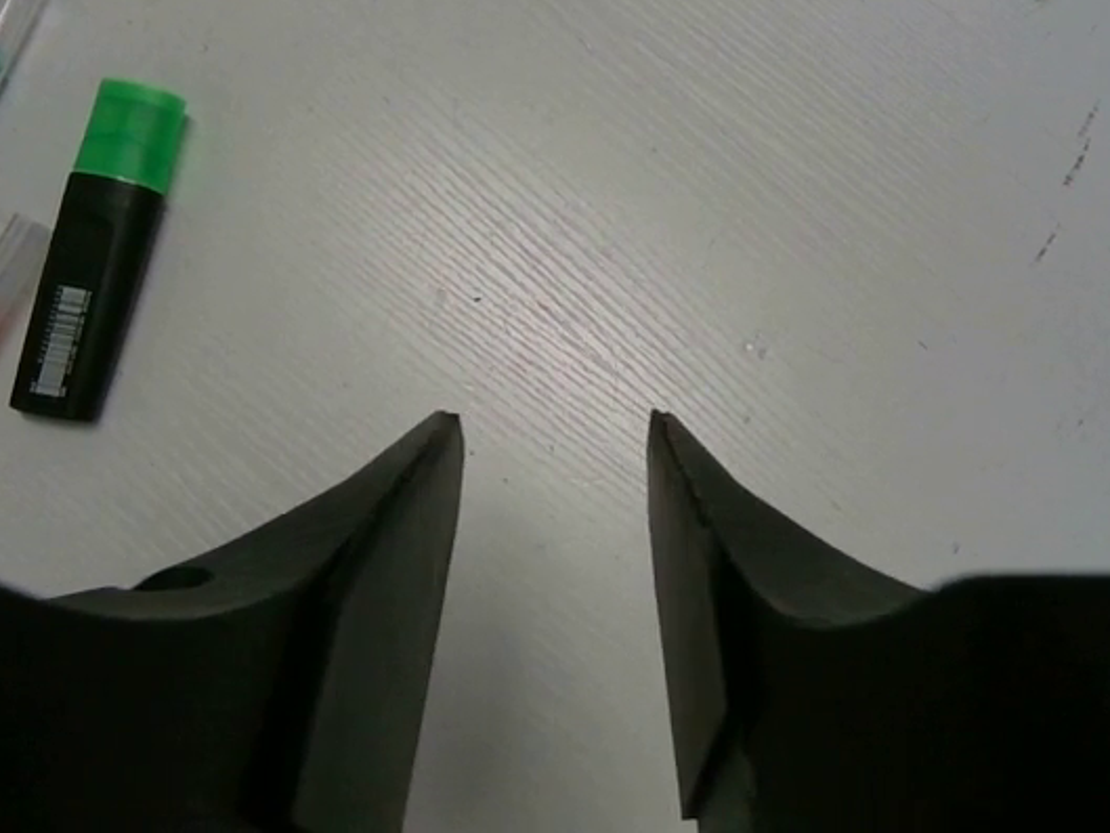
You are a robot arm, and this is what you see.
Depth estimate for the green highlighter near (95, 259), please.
24.4cm

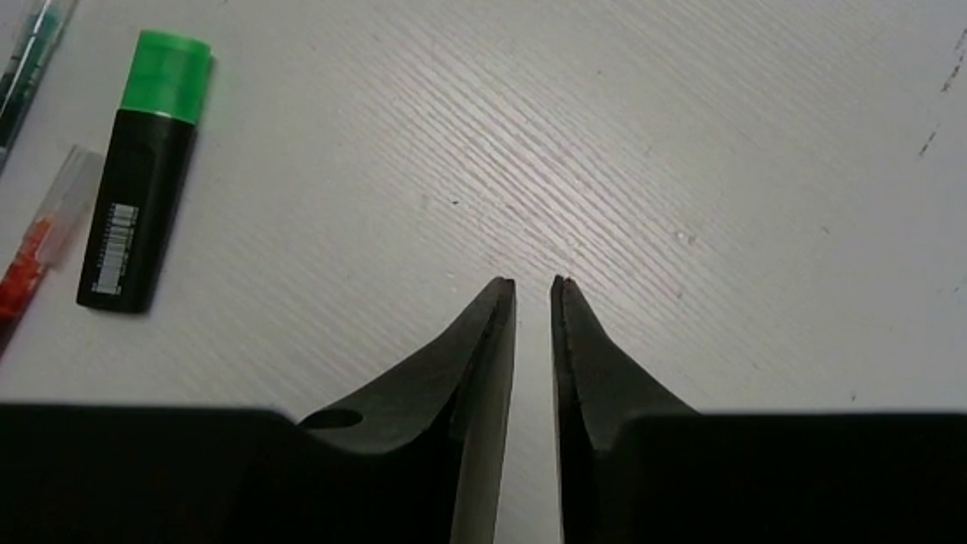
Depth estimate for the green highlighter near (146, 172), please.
25.0cm

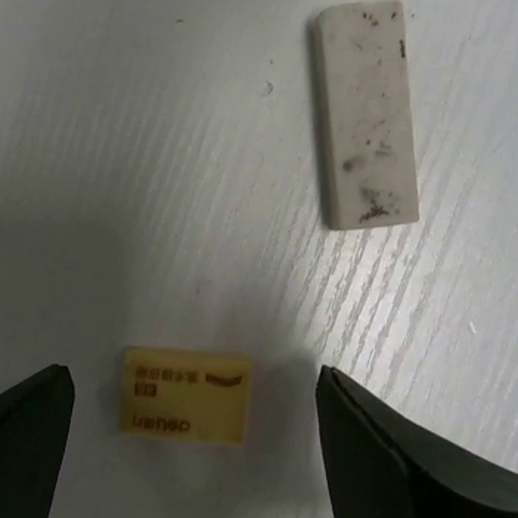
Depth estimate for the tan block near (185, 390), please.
14.8cm

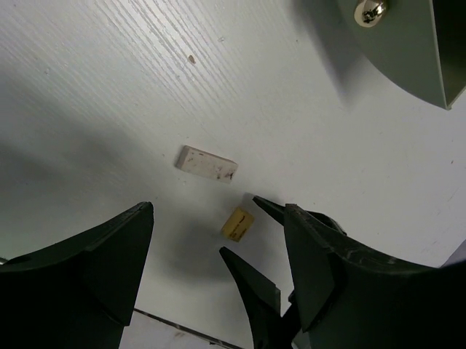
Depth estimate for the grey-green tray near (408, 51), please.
22.1cm

